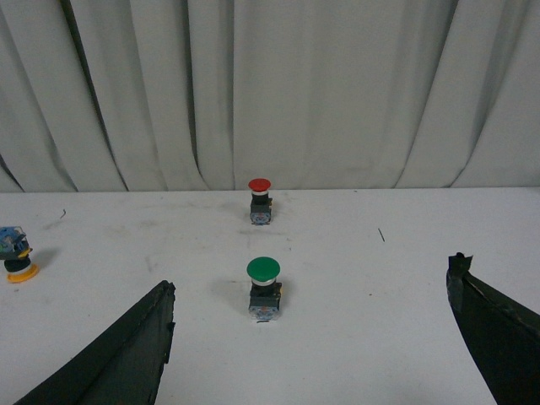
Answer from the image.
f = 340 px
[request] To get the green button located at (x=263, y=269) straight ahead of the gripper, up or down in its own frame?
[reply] down
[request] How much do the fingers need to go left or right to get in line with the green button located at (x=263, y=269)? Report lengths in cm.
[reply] 1.7 left
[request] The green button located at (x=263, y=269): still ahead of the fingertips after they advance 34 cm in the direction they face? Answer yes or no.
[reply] No
